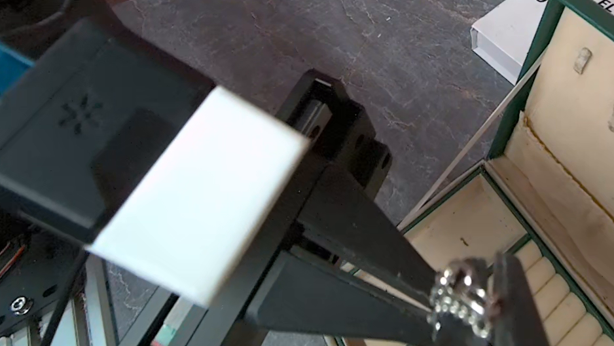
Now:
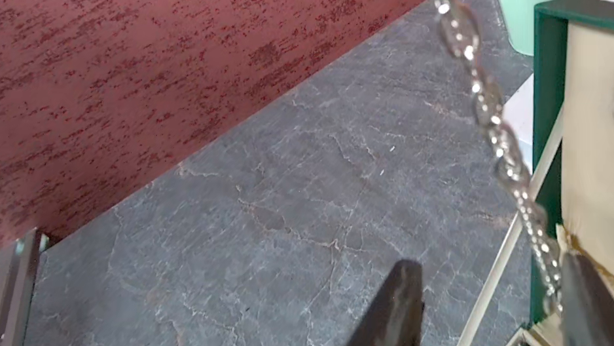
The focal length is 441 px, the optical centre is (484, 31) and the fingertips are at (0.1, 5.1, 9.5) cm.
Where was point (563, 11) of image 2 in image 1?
[568, 6]
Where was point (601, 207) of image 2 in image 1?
[551, 109]
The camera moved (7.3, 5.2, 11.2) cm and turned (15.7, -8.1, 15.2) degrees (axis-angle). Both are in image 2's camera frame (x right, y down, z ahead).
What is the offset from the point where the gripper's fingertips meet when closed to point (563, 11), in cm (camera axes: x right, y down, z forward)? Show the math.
Same point in image 1: (568, 6)
Lens distortion: small
Corrected for the turn = (568, 6) rotated by (-15.7, 8.1, -15.2) degrees = (643, 97)
Disparity in y = 97 - 11 = 86 px
Pixels from centre = 97 - 31 = 66 px
Depth = (focal length * move down - pixels from centre * move ahead) / disparity = (441 * 5.2 - 66 * 11.2) / 86 = (2293.2 - 739.2) / 86 = 1554 / 86 = 18.1 cm
Right of the camera = (x - centre x) * depth / focal length = (563 - 484) * 18.1 / 441 = 3.2 cm
Down from the camera = (y - centre y) * depth / focal length = (11 - 31) * 18.1 / 441 = -0.8 cm
From the fingertips = (right, down, depth) - fingertips = (3.2, -0.8, 18.1) - (0.1, 5.1, 9.5) = (3.1, -5.9, 8.6) cm
Is that point where the fingertips would close? no
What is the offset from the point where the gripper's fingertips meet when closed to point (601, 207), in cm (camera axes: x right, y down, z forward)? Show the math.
Same point in image 1: (551, 109)
Lens distortion: small
Corrected for the turn = (551, 109) rotated by (-15.7, 8.1, -15.2) degrees = (663, 215)
Disparity in x = 663 - 601 = 62 px
Pixels from centre = 663 - 484 = 179 px
Depth = (focal length * move right - pixels from centre * move ahead) / disparity = (441 * 7.3 - 179 * 11.2) / 62 = (3219.3 - 2004.8) / 62 = 1214.5 / 62 = 19.6 cm
Right of the camera: about 5.3 cm
Down from the camera: about 7.3 cm
From the fingertips = (right, down, depth) - fingertips = (5.3, 7.3, 19.6) - (0.1, 5.1, 9.5) = (5.2, 2.2, 10.1) cm
Is that point where the fingertips would close? no
